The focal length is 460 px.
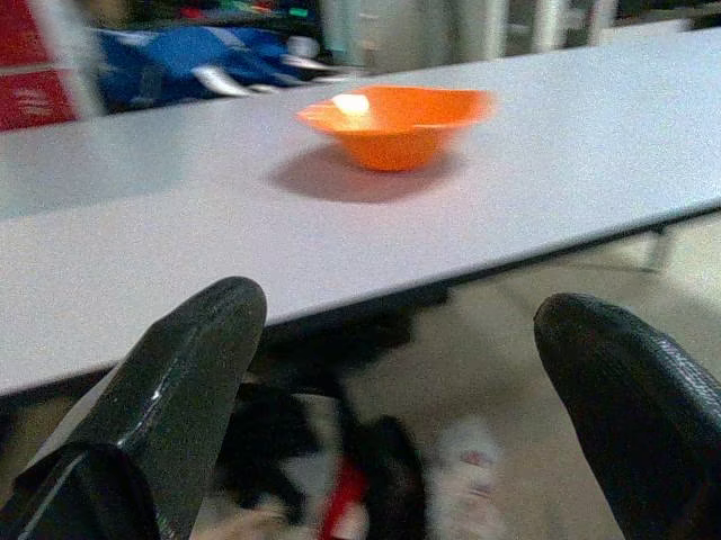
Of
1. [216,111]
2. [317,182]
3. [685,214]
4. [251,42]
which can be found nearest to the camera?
[685,214]

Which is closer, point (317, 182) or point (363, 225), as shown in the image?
point (363, 225)

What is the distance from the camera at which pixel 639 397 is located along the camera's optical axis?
0.068 meters

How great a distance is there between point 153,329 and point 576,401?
77 mm

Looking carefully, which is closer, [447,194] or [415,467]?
[447,194]

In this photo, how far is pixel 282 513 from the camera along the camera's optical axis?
60.6cm

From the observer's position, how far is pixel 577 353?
0.085 m

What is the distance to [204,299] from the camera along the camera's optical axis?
8.5 cm

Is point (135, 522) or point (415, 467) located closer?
point (135, 522)

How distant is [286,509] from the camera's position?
2.021 ft

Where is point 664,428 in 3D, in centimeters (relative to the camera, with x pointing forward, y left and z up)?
(6.4, -4.2, -2.2)

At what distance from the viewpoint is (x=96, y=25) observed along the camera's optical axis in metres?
0.994

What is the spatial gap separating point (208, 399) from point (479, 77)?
32.98 inches

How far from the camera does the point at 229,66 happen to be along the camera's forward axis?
35.79 inches

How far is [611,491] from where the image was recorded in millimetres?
77

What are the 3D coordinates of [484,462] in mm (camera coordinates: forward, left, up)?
(855, -223, -358)

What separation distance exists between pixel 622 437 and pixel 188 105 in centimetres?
89.1

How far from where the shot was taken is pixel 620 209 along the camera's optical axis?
33.6cm

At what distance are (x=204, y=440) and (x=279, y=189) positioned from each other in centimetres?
36.8

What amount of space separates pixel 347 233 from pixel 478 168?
0.164m

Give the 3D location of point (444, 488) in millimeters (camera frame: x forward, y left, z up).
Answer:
(815, -140, -387)

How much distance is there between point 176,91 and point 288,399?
62.0cm

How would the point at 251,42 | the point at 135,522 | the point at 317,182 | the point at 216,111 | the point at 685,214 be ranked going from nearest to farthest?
1. the point at 135,522
2. the point at 685,214
3. the point at 317,182
4. the point at 216,111
5. the point at 251,42
